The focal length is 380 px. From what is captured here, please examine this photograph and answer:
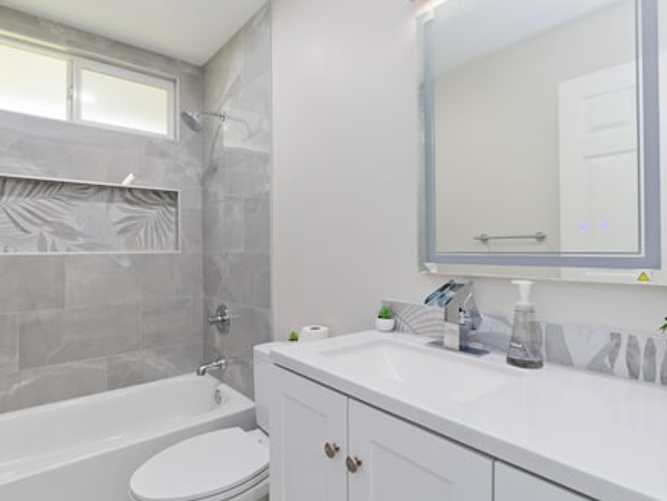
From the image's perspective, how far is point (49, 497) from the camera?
4.85ft

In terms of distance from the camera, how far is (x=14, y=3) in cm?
199

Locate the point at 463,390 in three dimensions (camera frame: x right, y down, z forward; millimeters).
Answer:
(327, 356, 983)

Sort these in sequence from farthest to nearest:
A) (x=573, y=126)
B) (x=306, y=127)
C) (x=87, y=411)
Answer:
(x=87, y=411) → (x=306, y=127) → (x=573, y=126)

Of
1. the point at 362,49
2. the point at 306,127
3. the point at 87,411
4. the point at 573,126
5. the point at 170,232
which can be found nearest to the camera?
the point at 573,126

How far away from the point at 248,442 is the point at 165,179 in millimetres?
1781

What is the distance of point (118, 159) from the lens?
2324 mm

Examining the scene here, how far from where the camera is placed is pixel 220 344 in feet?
8.09

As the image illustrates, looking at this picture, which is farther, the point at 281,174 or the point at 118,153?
the point at 118,153

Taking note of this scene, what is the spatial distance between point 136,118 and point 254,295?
1495 millimetres

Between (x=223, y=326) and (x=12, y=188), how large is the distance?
1422 millimetres

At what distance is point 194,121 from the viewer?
2357 mm

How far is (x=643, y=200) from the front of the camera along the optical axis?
0.86m

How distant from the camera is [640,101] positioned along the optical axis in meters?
0.86

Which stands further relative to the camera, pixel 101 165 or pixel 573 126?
pixel 101 165

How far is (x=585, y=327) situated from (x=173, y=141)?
100 inches

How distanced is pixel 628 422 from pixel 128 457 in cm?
186

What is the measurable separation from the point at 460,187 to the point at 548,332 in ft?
1.59

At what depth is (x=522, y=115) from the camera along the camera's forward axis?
3.52ft

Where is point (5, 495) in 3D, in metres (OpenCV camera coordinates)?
(-1.25, 0.93, 1.38)

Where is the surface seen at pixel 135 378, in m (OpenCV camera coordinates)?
(-1.29, 0.82, 2.39)

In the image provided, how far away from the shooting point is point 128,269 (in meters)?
2.38
